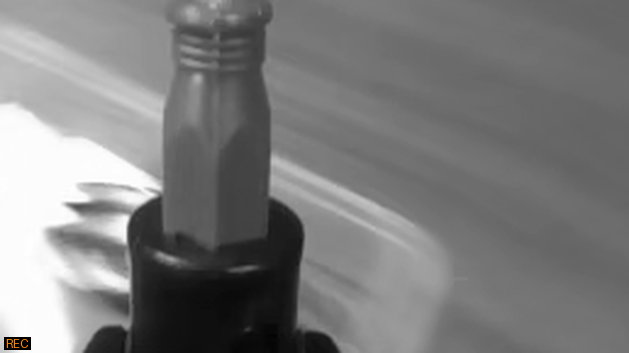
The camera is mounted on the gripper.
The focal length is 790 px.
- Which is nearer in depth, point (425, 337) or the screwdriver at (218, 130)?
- the screwdriver at (218, 130)
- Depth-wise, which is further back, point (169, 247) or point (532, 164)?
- point (532, 164)
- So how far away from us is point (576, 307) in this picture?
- about 42 cm
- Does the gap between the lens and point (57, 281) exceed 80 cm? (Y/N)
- N
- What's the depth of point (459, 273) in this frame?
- about 43 cm
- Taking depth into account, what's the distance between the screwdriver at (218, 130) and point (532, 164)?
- about 39 cm
